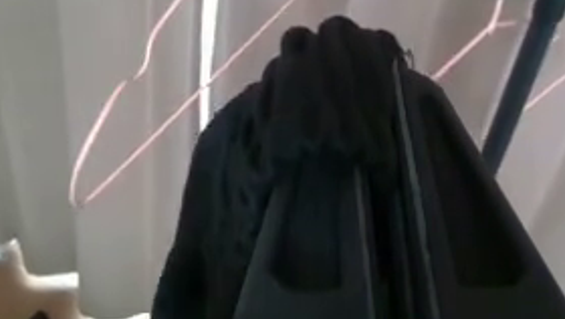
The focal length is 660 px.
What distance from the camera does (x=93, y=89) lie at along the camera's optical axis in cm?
109.0

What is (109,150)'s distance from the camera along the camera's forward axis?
1.183 meters

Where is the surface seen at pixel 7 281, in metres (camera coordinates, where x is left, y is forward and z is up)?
(0.641, 1.611, -0.283)

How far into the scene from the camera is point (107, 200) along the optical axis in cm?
126.8

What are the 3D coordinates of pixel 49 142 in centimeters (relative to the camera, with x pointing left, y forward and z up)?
(43.1, 125.9, 3.4)

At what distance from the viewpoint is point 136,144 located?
3.858ft

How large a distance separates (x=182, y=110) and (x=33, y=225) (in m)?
0.611

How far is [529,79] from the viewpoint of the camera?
0.483 metres

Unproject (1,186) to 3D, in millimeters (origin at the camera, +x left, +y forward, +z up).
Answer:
(600, 1461, -55)

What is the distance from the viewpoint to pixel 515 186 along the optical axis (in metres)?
0.863

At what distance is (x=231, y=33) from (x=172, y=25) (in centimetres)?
9.9

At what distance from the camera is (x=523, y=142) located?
0.813 metres

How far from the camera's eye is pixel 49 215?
1.425 metres

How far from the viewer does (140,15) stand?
3.224ft
